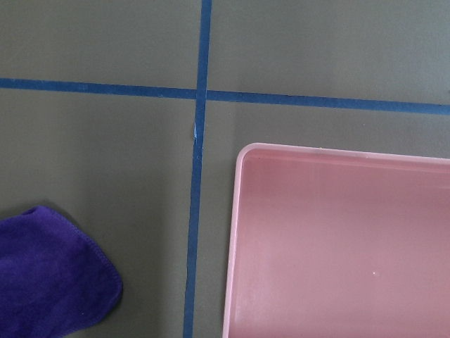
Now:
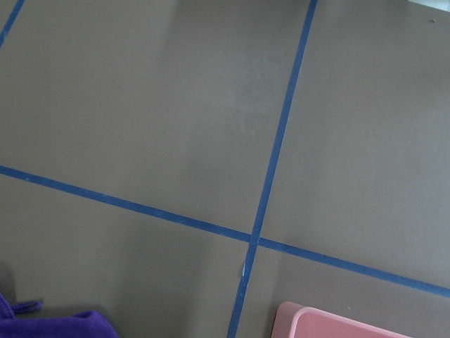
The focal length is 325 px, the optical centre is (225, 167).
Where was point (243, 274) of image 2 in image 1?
[196, 136]
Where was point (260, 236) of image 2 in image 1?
[207, 89]
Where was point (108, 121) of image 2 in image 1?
out of view
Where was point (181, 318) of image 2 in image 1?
[138, 195]
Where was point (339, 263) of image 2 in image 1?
[305, 100]
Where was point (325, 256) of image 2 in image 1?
[287, 96]
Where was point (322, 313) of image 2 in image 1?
[271, 146]
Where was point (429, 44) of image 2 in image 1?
out of view
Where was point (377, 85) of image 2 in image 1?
out of view
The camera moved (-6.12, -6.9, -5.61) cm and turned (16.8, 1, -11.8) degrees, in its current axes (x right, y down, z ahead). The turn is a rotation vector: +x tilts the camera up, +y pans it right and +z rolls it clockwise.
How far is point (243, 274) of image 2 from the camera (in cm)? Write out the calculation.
Match in image 1: (196, 136)
Lens distortion: small
Without the rotation = (196, 136) rotated by (-16.8, -1, 11.8) degrees = (187, 226)
Disparity in x = 187 - 243 = -56 px
Pixels from centre = 187 - 225 = -38 px
Depth = (focal length · move right - pixels from centre · move ahead) / disparity = (325 · (-6.12) - (-38) · (-5.61)) / (-56) = (-1989 - 213.18) / (-56) = -2202.18 / (-56) = 39.3 cm
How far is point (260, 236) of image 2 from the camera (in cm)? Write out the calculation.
Match in image 1: (207, 89)
Lens distortion: small
Without the rotation = (207, 89) rotated by (-16.8, -1, 11.8) degrees = (208, 183)
Disparity in y = 183 - 236 = -53 px
Pixels from centre = 183 - 167 = 16 px
Depth = (focal length · move down - pixels from centre · move ahead) / disparity = (325 · (-6.9) - 16 · (-5.61)) / (-53) = (-2242.5 - (-89.76)) / (-53) = -2152.74 / (-53) = 40.6 cm
